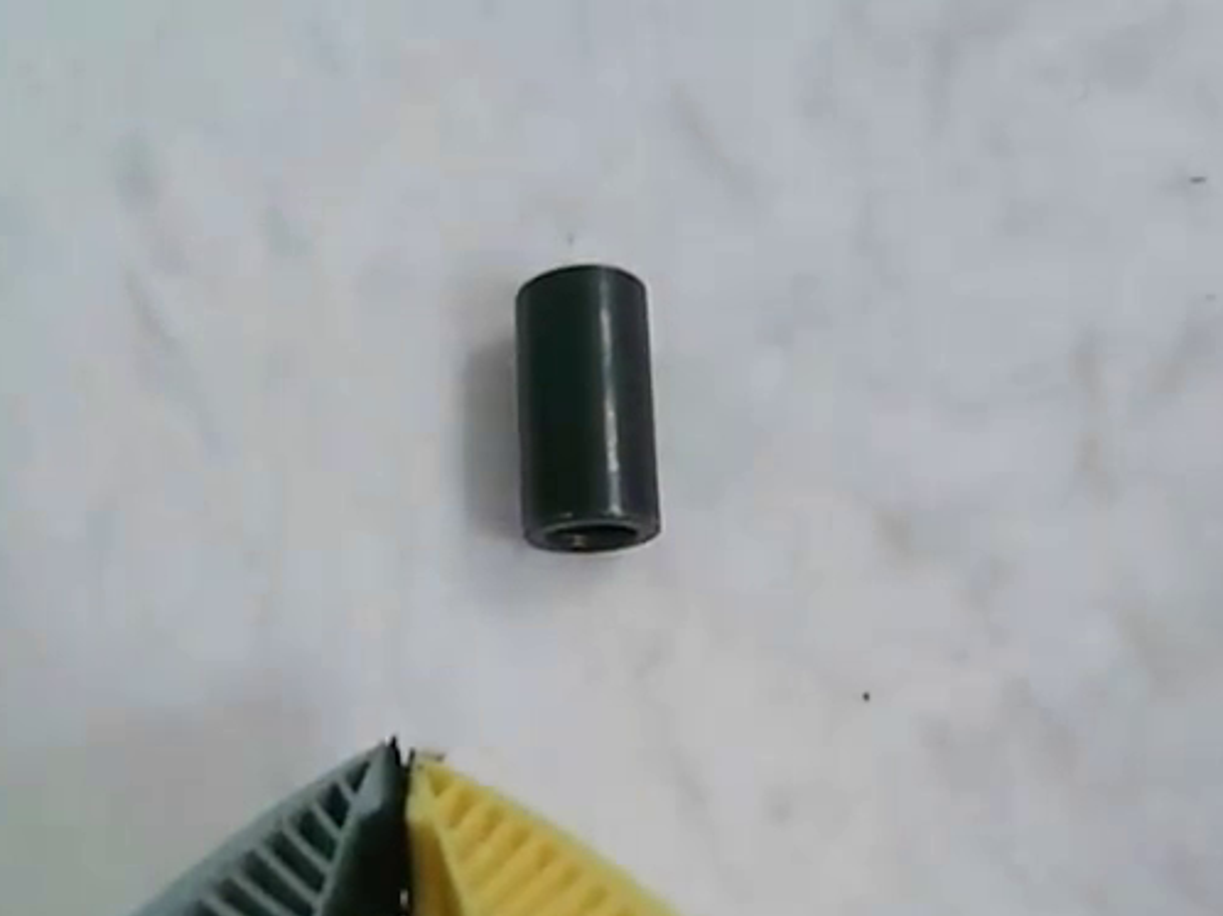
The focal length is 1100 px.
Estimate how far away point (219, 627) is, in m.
0.156
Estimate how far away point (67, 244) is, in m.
0.170
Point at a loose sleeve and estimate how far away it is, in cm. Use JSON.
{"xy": [583, 408], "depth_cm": 14.4}
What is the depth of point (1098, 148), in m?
0.166
